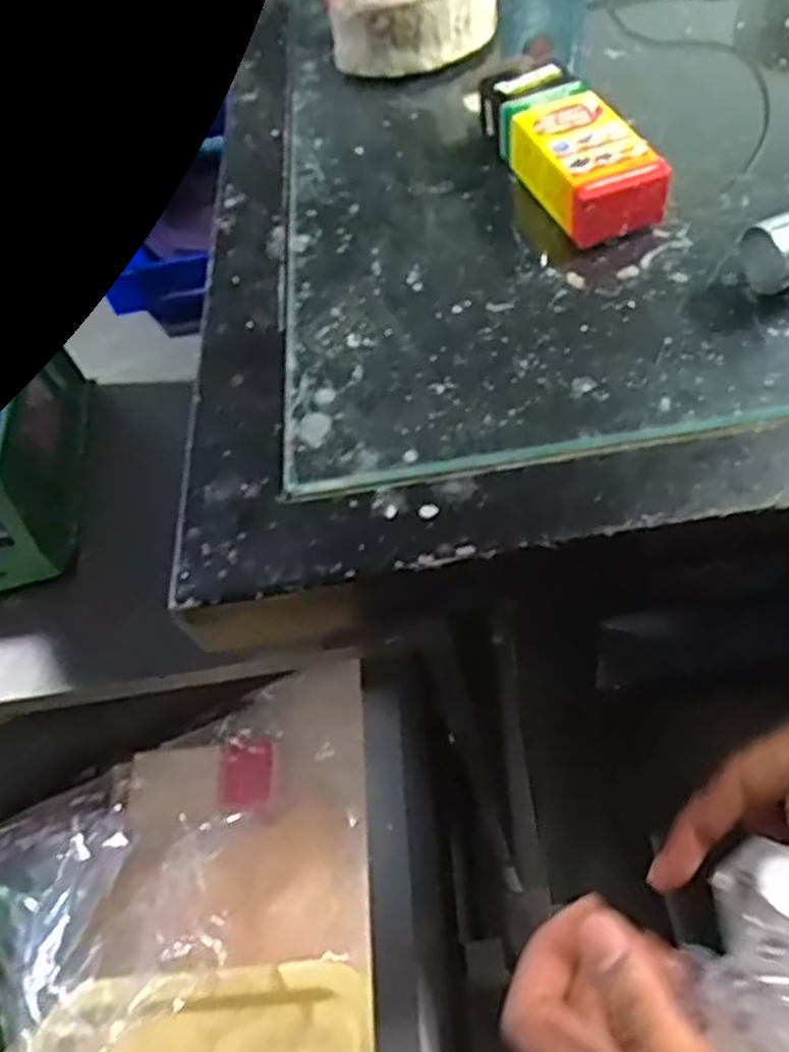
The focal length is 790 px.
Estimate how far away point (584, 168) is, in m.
0.315
